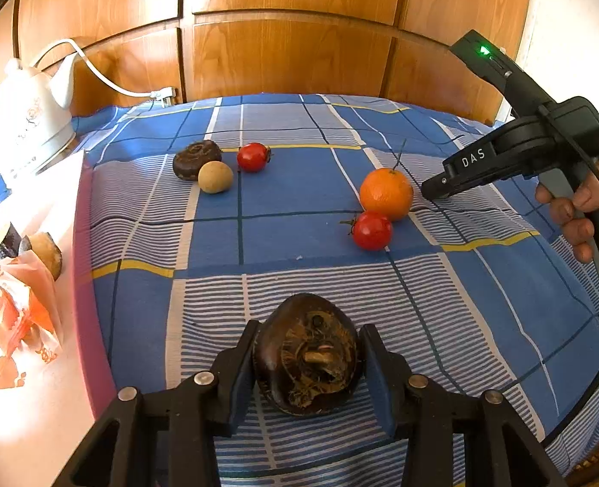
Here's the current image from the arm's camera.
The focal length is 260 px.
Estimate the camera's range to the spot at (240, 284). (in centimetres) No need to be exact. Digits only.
14

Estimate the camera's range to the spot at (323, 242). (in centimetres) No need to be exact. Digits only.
17

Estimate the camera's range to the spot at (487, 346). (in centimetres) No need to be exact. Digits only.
12

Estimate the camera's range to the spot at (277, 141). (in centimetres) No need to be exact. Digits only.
27

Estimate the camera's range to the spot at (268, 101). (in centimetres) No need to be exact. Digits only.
37

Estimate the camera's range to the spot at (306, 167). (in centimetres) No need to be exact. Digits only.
24

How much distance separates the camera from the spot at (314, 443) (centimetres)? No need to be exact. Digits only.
8

